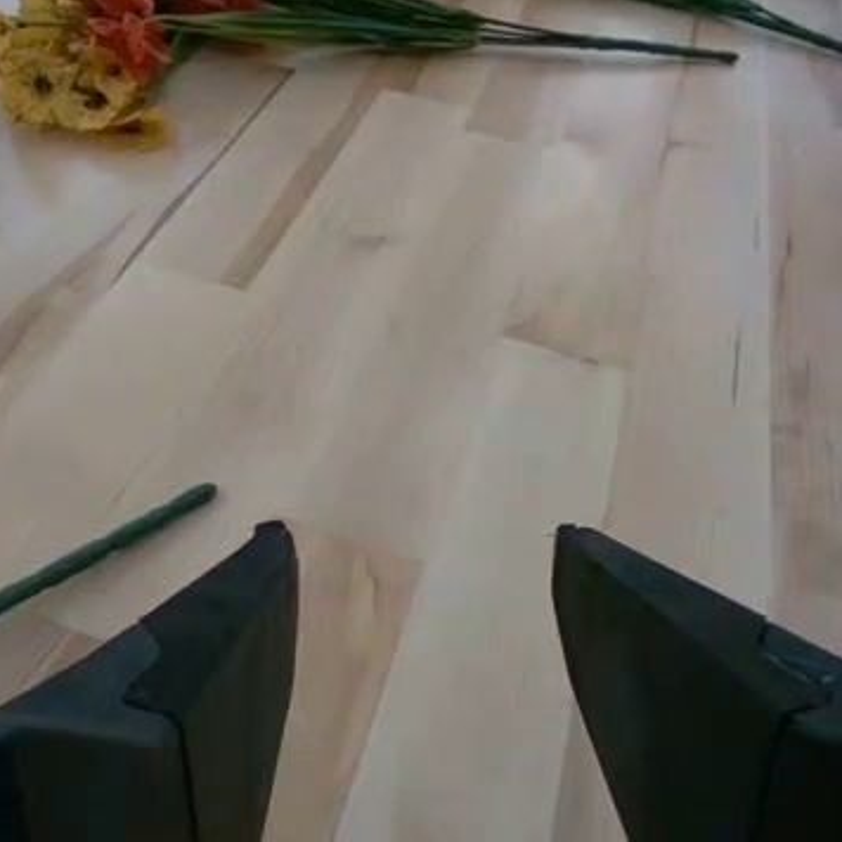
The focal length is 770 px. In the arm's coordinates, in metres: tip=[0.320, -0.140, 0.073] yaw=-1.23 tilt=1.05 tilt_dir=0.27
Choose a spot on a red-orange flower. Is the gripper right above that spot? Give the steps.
Red-orange flower: at (128, 36)
Going straight down, the gripper lands at: (363, 742)
Offset right in the image ≈ -0.102 m
Offset up in the image ≈ 0.276 m
Image right, in the arm's axes = (cos(yaw), sin(yaw)) = (cos(-1.23), sin(-1.23)) = (0.334, -0.942)
Image up, in the arm's axes = (-sin(yaw), cos(yaw)) = (0.942, 0.334)
Move = offset right × image right + offset up × image up = -0.102 × (0.334, -0.942) + 0.276 × (0.942, 0.334) = (0.226, 0.188) m
Target = tip + move = (0.320, -0.140) + (0.226, 0.188) = (0.546, 0.048) m
Length of the move = √(0.226² + 0.188²) = 0.294 m
Lined up (within 0.02 m)? 0.294 ≥ 0.02, so no
